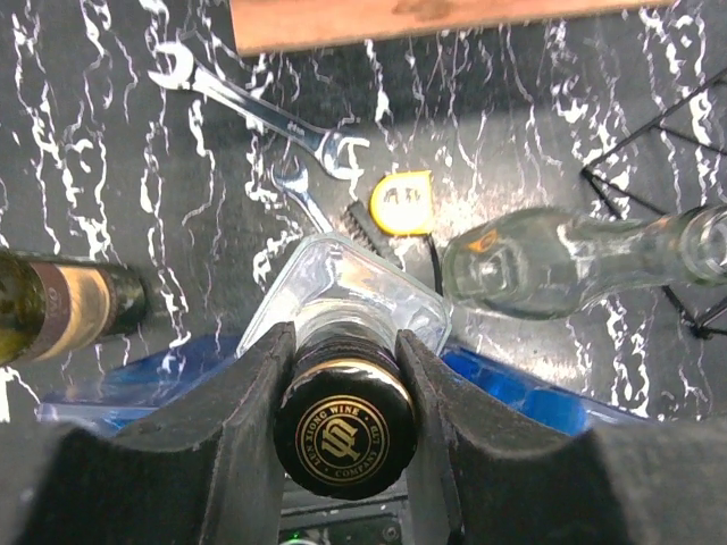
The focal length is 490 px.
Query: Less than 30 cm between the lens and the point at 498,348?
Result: No
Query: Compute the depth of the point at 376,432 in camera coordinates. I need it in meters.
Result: 0.100 m
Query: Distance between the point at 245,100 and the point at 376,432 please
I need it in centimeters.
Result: 43.0 cm
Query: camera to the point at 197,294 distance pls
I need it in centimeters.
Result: 45.7 cm
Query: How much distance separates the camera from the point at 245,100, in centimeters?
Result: 46.5 cm
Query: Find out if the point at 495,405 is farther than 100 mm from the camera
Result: No
